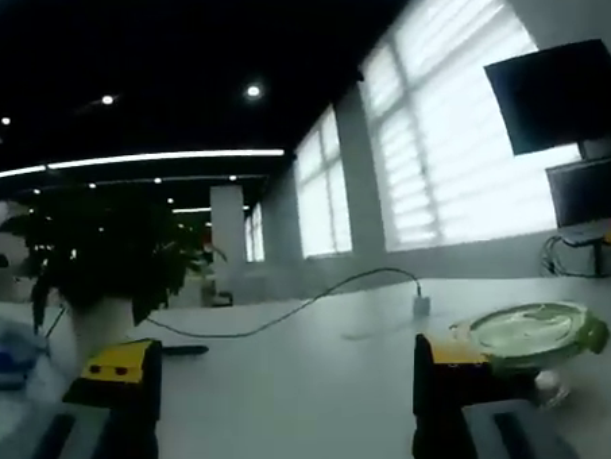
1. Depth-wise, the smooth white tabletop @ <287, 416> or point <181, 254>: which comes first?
The smooth white tabletop @ <287, 416>
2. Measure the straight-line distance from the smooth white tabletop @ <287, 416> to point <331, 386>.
8.6 centimeters
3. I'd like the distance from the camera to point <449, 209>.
171.3 centimeters
